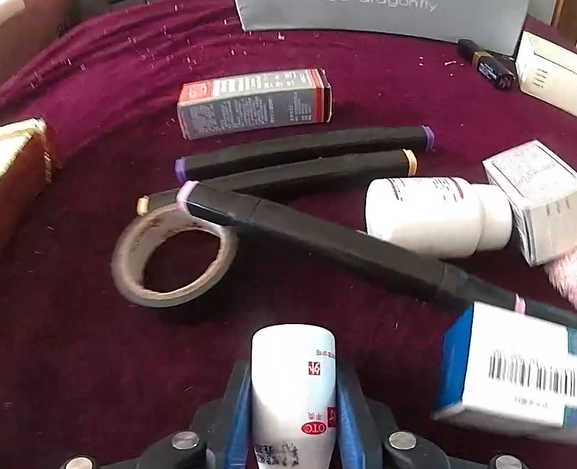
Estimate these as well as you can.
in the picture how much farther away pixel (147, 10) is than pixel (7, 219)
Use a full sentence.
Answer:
The front-to-back separation from pixel (7, 219) back to pixel (147, 10) is 11.8 inches.
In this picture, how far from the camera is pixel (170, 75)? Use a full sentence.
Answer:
The depth at pixel (170, 75) is 11.4 inches.
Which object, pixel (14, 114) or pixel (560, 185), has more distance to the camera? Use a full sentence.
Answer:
Between pixel (14, 114) and pixel (560, 185), the greater distance from the camera belongs to pixel (14, 114).
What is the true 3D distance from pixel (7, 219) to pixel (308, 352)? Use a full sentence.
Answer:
Between pixel (7, 219) and pixel (308, 352), the distance is 8.4 inches.
